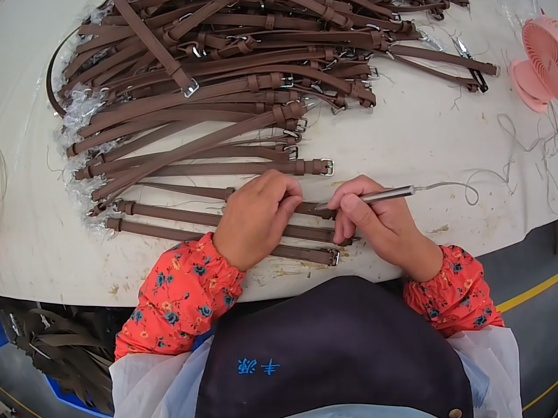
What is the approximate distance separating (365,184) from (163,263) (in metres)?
0.242

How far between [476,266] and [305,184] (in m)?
0.253

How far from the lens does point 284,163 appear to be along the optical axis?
330 mm

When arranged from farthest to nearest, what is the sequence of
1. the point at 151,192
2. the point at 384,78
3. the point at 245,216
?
the point at 151,192
the point at 384,78
the point at 245,216

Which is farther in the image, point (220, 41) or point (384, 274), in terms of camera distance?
point (384, 274)

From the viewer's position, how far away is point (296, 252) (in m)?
0.328

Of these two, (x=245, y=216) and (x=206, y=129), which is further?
(x=206, y=129)

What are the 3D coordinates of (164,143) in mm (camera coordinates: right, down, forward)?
(-160, -93, 343)

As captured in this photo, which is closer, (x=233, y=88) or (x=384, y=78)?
(x=233, y=88)

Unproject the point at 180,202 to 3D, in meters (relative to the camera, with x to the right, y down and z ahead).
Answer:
(-0.133, -0.010, 0.347)

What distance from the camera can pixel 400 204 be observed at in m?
0.247

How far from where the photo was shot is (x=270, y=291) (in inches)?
13.42

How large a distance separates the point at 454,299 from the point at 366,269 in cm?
12.5

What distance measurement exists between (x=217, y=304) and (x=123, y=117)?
0.275 metres

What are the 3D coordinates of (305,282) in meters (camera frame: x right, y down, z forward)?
(0.035, 0.096, 0.337)

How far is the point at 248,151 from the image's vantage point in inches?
12.76

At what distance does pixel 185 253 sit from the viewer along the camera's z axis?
278 mm

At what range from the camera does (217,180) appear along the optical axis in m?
0.341

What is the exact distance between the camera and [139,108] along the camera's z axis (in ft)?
0.990

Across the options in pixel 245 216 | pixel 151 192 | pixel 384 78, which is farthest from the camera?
pixel 151 192

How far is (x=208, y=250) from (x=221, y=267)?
0.025 metres

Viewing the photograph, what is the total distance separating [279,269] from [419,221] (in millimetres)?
201

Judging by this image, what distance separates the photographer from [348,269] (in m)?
0.333
